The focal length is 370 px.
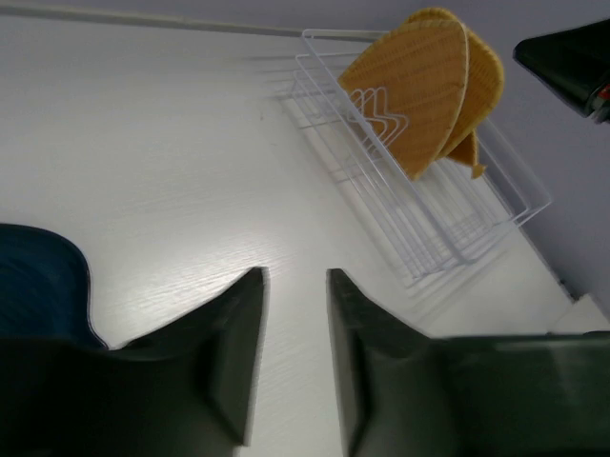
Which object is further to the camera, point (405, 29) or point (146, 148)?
point (405, 29)

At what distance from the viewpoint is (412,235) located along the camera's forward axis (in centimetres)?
59.2

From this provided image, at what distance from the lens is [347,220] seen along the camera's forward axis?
1.787ft

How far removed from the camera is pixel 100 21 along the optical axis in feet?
1.703

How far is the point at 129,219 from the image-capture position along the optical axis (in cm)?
40.0

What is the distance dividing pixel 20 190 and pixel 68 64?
19.3 centimetres

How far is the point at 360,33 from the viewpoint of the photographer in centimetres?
85.8

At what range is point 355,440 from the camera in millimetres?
72

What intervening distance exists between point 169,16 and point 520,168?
737 millimetres

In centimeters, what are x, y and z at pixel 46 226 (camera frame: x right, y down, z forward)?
(-25.4, -0.8, 35.9)

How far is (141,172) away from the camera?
17.00 inches

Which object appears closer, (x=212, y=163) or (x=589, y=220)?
(x=212, y=163)

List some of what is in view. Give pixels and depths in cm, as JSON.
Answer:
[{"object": "blue plate", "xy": [37, 286], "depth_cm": 32.0}, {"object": "orange plates", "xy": [429, 86], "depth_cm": 54.9}, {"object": "rack", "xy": [418, 219], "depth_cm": 62.0}]

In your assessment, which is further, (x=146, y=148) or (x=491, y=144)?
(x=491, y=144)

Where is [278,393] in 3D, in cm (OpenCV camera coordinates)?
(-3.0, 16.5, 38.4)

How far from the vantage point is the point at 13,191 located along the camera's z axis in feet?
1.181

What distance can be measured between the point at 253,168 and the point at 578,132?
619mm

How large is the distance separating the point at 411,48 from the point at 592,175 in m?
0.442
